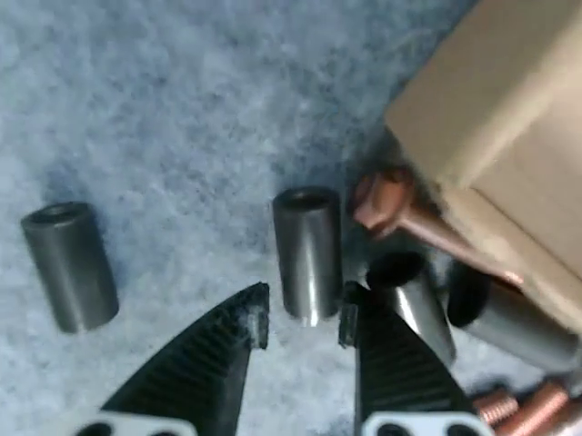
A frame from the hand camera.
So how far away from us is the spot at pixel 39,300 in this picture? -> Roughly 13.2 centimeters
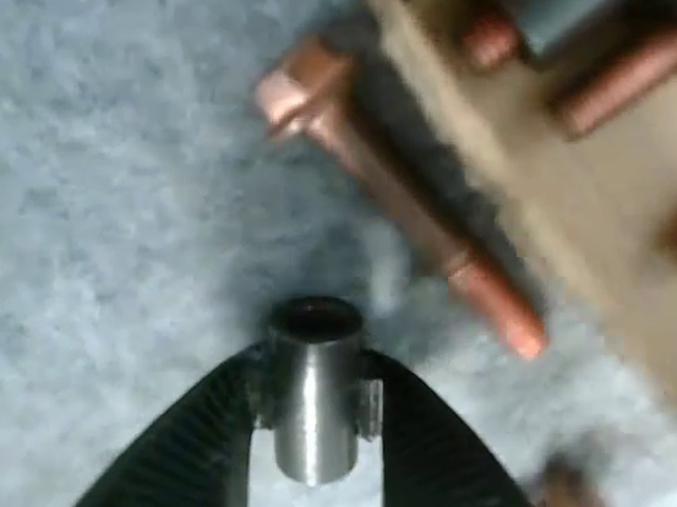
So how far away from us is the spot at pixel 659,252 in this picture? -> Roughly 10.3 centimeters
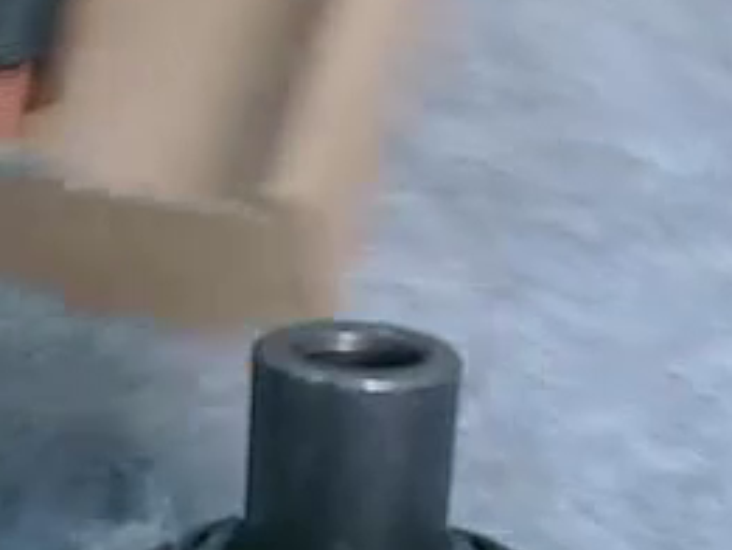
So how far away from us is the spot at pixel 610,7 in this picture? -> Roughly 26.1 centimeters
